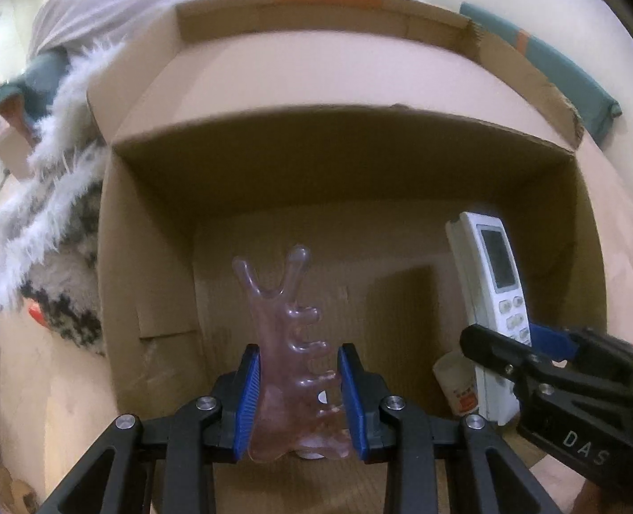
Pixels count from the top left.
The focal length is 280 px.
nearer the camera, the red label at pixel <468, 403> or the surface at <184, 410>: The surface at <184, 410>
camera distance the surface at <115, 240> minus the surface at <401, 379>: -9.1 centimetres
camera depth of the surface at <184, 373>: 13.4 centimetres
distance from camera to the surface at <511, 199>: 20.3 centimetres
